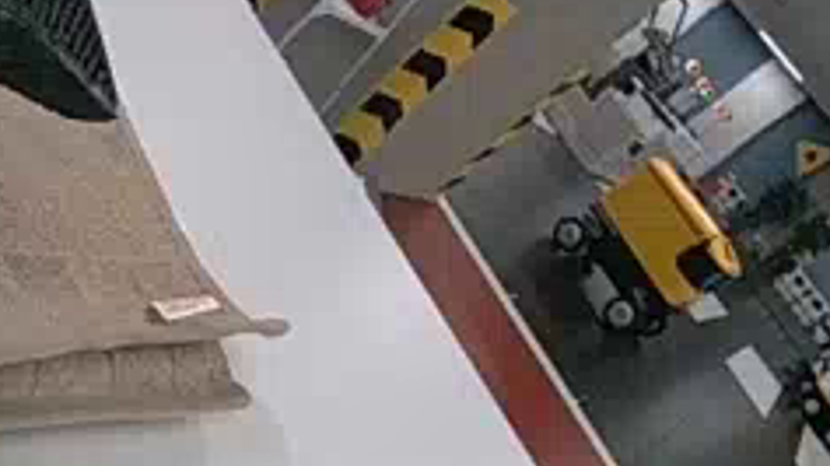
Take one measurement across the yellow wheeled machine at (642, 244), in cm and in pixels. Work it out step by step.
Physical span ≈ 72.7 cm
Endpoints: (608, 192), (683, 307)
Span in the image = √((683 − 608)² + (307 − 192)²) = 137 px
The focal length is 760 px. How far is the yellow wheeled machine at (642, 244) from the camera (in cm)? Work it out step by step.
Depth = focal length × physical span / span in the image = 760 × 72.7 / 137 = 403.3 cm
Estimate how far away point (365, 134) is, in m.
2.444
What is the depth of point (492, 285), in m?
3.182
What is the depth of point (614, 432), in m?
3.269
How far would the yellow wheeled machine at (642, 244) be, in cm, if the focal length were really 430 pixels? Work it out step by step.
Depth = focal length × physical span / span in the image = 430 × 72.7 / 137 = 228.2 cm
